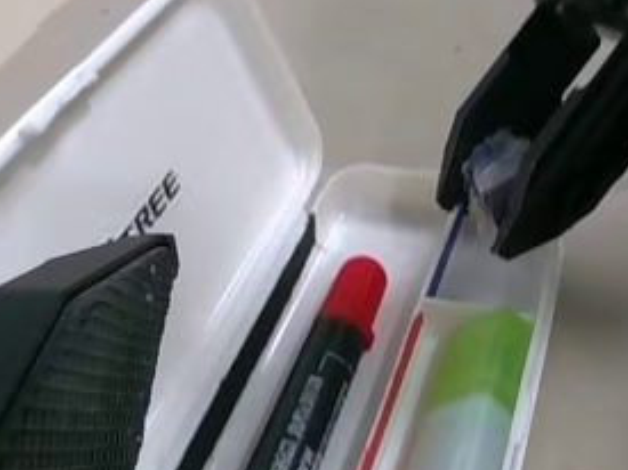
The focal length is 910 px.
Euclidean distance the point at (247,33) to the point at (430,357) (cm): 11.8
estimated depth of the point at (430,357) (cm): 26.8
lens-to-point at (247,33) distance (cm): 28.9
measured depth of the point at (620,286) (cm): 27.8
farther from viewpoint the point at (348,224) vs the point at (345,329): point at (348,224)
